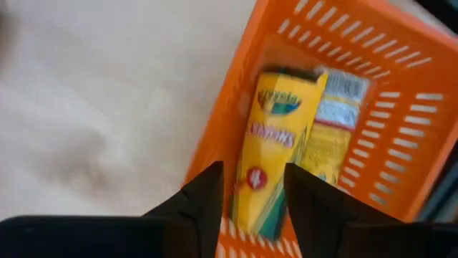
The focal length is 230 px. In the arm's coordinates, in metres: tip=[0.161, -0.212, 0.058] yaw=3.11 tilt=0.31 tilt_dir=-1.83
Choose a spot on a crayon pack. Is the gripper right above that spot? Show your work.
Crayon pack: at (275, 144)
Where the gripper would land: (241, 159)
Gap right in the image ≈ 0.021 m
Gap up in the image ≈ 0.011 m
Image right, in the arm's axes = (cos(yaw), sin(yaw)) = (cos(3.11), sin(3.11)) = (-1.000, 0.032)
Image up, in the arm's axes = (-sin(yaw), cos(yaw)) = (-0.032, -1.000)
Move = gap right × image right + gap up × image up = 0.021 × (-1.000, 0.032) + 0.011 × (-0.032, -1.000) = (-0.021, -0.010) m
Target = tip + move = (0.161, -0.212) + (-0.021, -0.010) = (0.140, -0.222) m
Distance to move = √((-0.021)² + (-0.010)²) = 0.023 m
Lined up (within 0.02 m)? 0.023 ≥ 0.02, so no
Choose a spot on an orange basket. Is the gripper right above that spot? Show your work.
Orange basket: at (343, 86)
Where the gripper would land: (241, 159)
Gap right in the image ≈ 0.073 m
Gap up in the image ≈ 0.050 m
Image right, in the arm's axes = (cos(yaw), sin(yaw)) = (cos(3.11), sin(3.11)) = (-1.000, 0.032)
Image up, in the arm's axes = (-sin(yaw), cos(yaw)) = (-0.032, -1.000)
Move = gap right × image right + gap up × image up = 0.073 × (-1.000, 0.032) + 0.050 × (-0.032, -1.000) = (-0.075, -0.048) m
Target = tip + move = (0.161, -0.212) + (-0.075, -0.048) = (0.086, -0.260) m
Distance to move = √((-0.075)² + (-0.048)²) = 0.089 m
Lined up (within 0.02 m)? 0.089 ≥ 0.02, so no
